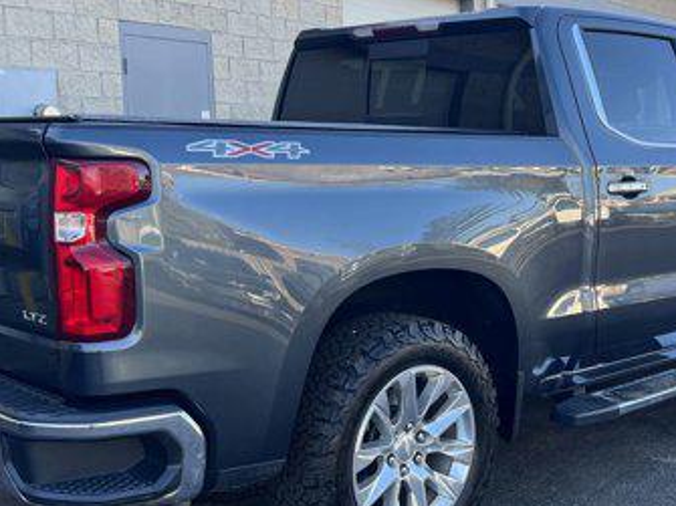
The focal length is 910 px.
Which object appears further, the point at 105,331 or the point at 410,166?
the point at 410,166

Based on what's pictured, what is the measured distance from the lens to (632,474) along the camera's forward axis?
404cm

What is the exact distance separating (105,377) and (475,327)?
1599 millimetres

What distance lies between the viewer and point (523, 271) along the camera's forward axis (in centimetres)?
335

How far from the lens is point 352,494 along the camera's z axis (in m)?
2.91

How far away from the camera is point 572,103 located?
143 inches

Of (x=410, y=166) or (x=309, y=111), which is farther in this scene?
(x=309, y=111)

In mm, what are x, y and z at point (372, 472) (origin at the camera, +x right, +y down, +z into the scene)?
(116, 739, 3066)

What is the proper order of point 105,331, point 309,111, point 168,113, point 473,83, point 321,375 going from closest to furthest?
point 105,331 → point 321,375 → point 473,83 → point 309,111 → point 168,113

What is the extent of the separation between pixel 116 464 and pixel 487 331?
5.24 ft

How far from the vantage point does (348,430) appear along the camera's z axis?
9.43 feet

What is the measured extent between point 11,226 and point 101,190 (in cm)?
33

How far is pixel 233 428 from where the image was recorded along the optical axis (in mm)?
2627

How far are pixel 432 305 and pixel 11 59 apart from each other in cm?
484

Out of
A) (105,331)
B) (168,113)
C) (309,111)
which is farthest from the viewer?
(168,113)

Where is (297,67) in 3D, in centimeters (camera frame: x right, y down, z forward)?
(-21, -97, 477)

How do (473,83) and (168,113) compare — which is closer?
(473,83)

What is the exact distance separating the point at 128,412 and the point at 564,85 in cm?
218

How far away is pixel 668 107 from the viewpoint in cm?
414

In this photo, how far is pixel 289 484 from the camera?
289 centimetres

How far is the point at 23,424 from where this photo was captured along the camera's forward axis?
2370mm

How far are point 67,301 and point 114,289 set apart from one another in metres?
0.12

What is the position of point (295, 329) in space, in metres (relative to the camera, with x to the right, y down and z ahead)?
(-0.12, 0.23, 2.71)
